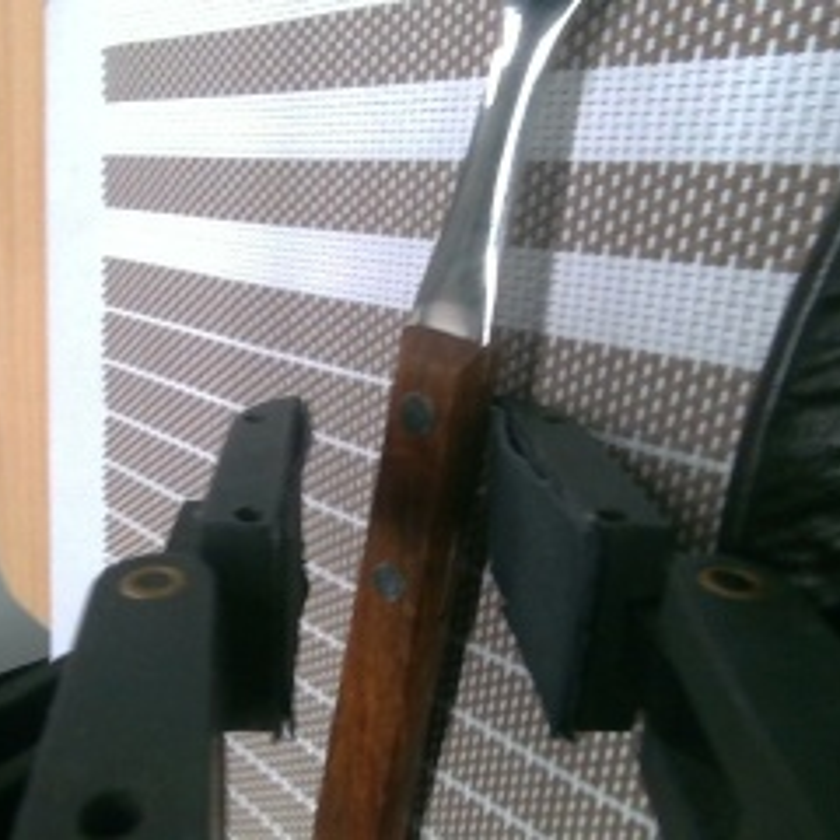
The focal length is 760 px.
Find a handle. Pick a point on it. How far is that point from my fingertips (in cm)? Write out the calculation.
Where the fingertips would meet: pixel (387, 470), depth ≈ 11.4 cm
Handle: pixel (442, 376), depth ≈ 8.9 cm
Ahead = object depth - fingertip depth = 8.9 - 11.4 = -2.5 cm
Right of the fingertips ≈ 0.4 cm
Down from the fingertips ≈ -1.3 cm
Total distance = √(ahead² + right² + down²) = √((-2.5)² + 0.4² + (-1.3)²) = 2.8 cm
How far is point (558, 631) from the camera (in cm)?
7.2
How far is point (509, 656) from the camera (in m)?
0.11
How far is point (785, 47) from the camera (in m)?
0.08
